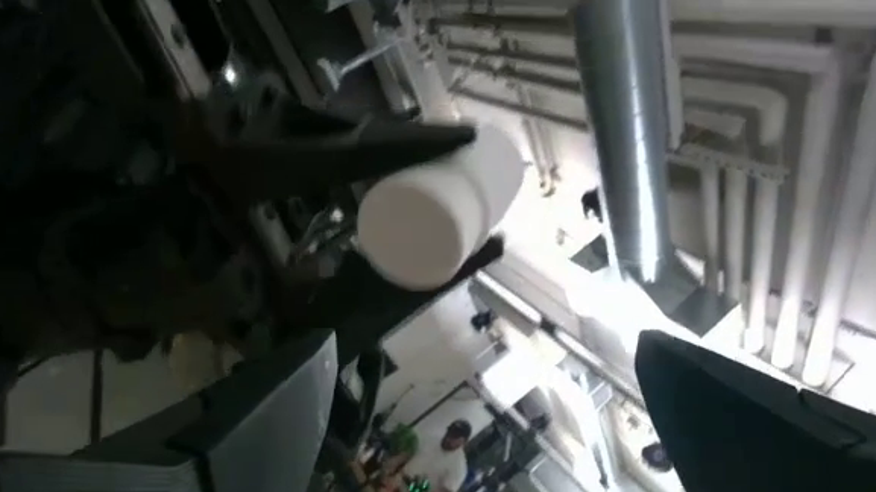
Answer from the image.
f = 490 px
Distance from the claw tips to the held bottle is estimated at 5 cm.
